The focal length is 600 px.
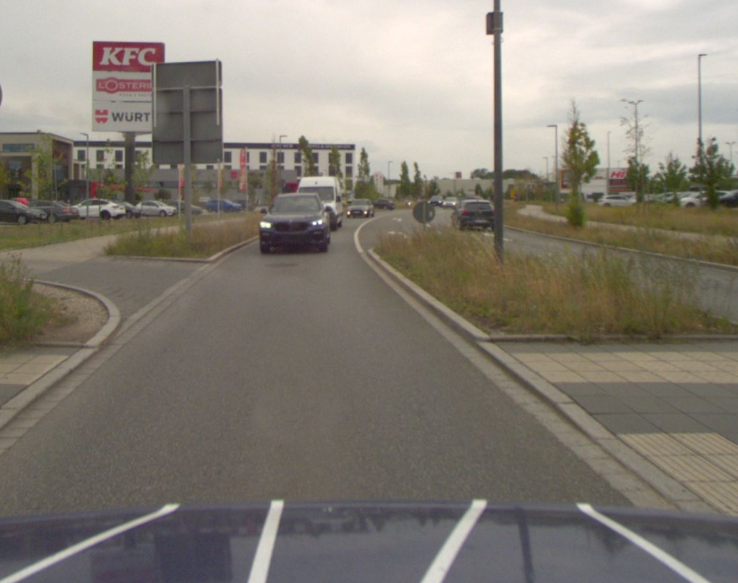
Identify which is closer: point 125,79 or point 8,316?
point 8,316

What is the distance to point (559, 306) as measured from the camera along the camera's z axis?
22.7 feet

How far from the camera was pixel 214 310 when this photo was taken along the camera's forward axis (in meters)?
8.78

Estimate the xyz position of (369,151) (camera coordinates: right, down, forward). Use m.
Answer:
(-0.37, -15.65, 66.49)

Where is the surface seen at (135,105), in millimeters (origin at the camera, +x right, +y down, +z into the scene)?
(-27176, -21212, 63499)

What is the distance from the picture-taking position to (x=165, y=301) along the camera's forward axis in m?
9.43

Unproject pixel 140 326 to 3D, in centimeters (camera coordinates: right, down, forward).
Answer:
(-305, 47, 762)

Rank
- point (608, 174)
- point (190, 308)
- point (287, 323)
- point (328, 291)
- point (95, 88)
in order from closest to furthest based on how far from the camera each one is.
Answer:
point (287, 323)
point (190, 308)
point (328, 291)
point (95, 88)
point (608, 174)

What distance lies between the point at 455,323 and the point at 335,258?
8190 millimetres

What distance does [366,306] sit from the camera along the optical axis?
9025 mm

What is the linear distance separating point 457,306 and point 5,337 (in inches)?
223

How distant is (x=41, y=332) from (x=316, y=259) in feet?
33.4

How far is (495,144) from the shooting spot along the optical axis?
960 centimetres

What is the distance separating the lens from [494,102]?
956 centimetres

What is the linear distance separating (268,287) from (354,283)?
1.61m

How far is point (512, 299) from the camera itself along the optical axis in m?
8.45

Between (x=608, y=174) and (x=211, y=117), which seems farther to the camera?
(x=608, y=174)

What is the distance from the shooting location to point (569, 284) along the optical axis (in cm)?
786

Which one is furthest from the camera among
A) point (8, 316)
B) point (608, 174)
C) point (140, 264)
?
point (608, 174)

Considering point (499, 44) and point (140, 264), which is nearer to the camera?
point (499, 44)

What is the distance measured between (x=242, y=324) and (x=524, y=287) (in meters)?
3.87

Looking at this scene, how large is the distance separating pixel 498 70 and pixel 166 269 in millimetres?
8258

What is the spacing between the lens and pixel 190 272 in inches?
509
